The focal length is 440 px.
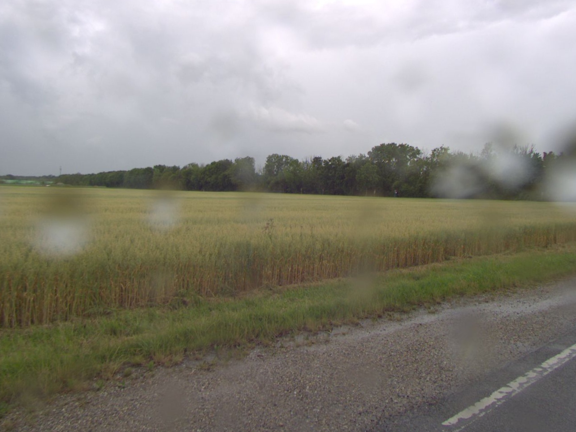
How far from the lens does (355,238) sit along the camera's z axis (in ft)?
34.6

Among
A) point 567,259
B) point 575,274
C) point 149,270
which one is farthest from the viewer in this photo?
point 567,259

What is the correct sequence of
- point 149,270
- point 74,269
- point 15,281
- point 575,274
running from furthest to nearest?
point 575,274 → point 149,270 → point 74,269 → point 15,281

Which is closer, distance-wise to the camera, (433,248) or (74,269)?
(74,269)

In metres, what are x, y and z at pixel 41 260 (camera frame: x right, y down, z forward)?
(-3.49, 0.60, 6.19)

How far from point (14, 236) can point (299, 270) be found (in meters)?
5.23

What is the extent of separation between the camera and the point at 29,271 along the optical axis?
5904 mm

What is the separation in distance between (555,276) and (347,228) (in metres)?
4.65

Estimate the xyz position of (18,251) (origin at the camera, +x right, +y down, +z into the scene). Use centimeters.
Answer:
(-402, 51, 650)

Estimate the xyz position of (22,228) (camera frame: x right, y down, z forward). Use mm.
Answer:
(-5314, 239, 8731)

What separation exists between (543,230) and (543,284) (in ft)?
35.9

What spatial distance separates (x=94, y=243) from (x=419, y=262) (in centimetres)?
836

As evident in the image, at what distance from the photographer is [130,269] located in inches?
276

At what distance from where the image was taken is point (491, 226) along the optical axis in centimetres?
1495

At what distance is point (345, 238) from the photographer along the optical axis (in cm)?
1045

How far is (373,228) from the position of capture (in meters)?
12.1

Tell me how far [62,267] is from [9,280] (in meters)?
0.74

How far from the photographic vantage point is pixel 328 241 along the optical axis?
10064mm

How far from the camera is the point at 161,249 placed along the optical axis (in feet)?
25.3

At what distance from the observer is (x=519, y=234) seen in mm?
16026

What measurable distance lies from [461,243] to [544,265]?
11.6 ft

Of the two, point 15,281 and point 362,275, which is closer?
point 15,281

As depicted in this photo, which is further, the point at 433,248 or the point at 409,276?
the point at 433,248
